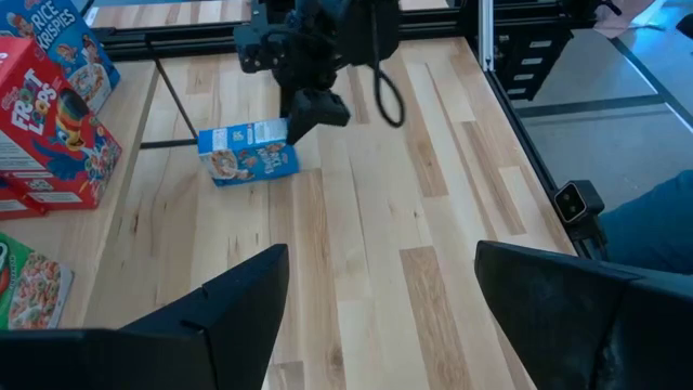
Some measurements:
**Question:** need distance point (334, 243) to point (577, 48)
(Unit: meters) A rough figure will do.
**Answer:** I'd say 2.51 m.

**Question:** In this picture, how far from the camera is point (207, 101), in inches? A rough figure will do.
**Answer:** Approximately 24 in.

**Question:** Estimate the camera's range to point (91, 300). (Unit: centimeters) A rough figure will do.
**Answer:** That's 27 cm.

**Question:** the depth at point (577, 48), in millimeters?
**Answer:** Its depth is about 2221 mm.

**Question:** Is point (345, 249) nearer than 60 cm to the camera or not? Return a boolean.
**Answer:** true

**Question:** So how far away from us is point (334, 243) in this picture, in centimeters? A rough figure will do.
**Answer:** Roughly 46 cm.

